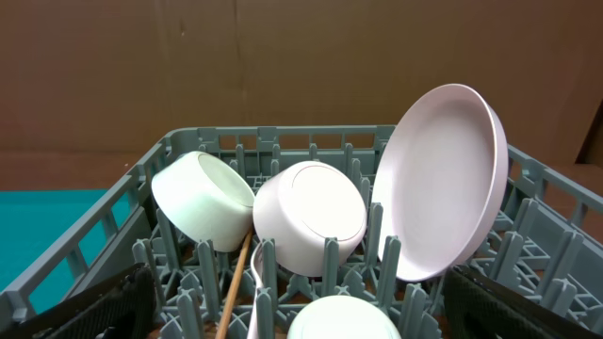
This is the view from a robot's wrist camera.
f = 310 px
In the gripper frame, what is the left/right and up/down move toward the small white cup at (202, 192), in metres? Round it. Left 0.09 metres / down 0.07 metres
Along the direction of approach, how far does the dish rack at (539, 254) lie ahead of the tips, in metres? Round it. Approximately 0.20 metres
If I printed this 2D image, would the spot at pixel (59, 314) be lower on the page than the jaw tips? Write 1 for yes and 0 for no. 1
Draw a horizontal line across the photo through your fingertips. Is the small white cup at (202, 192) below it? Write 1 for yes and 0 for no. 0
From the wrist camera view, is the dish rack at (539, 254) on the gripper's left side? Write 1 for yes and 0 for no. 0
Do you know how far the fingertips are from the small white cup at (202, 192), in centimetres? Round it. Approximately 21 centimetres
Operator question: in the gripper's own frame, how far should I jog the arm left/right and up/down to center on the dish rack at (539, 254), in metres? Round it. Right 0.27 metres / down 0.16 metres
